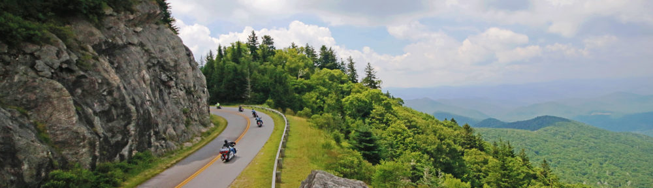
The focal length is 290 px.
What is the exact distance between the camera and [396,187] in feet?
44.7

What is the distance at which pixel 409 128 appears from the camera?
40.1 meters

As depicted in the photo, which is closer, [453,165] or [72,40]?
[72,40]

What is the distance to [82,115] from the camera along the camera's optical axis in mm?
13062

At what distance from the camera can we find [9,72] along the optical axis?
11.7 meters

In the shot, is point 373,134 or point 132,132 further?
point 373,134

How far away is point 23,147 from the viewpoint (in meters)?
10.1

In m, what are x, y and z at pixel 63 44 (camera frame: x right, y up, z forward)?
(-12.55, 2.35, 13.81)

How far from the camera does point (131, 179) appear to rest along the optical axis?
14023mm

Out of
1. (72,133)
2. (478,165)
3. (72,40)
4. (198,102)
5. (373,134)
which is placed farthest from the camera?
(478,165)

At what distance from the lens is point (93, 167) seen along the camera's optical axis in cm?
1281

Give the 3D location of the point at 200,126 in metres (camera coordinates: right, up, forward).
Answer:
(-12.01, -3.07, 27.56)

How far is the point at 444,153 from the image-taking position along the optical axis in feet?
116

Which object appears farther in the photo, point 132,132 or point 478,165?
point 478,165

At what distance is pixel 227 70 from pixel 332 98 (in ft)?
87.5

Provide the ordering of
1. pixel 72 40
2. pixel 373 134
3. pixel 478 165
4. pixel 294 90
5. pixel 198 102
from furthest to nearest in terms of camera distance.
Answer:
pixel 294 90 > pixel 478 165 > pixel 198 102 > pixel 373 134 > pixel 72 40

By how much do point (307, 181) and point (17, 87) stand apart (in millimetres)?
12387

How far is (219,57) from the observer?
7362 cm

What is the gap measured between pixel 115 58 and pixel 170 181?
917 centimetres

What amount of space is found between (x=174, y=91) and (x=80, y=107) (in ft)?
37.5

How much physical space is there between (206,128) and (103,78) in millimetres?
14246

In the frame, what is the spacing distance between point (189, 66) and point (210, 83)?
38618 mm

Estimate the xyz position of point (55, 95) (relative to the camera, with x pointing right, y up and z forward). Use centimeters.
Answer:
(-1150, -7, 1229)
